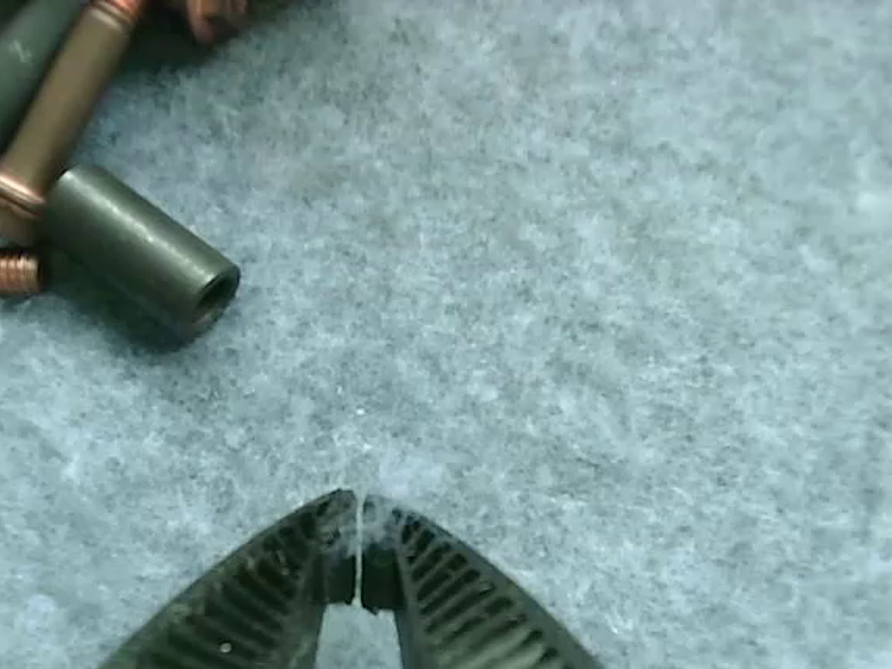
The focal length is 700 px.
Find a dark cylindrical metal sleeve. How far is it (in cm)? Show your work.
Location: (96, 218)
Opposite edges: (113, 284), (164, 213)
Size in pixels = sqrt((164 - 113)^2 + (284 - 213)^2) = 87 px
Actual size: about 1.6 cm
Distance from the camera = focal length * actual size / size in pixels = 700 * 1.6 / 87 = 12.9 cm
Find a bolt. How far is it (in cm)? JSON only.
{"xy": [5, 202], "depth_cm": 13.0}
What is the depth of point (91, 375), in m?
0.139
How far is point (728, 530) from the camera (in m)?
0.139
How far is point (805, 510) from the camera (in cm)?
14.0
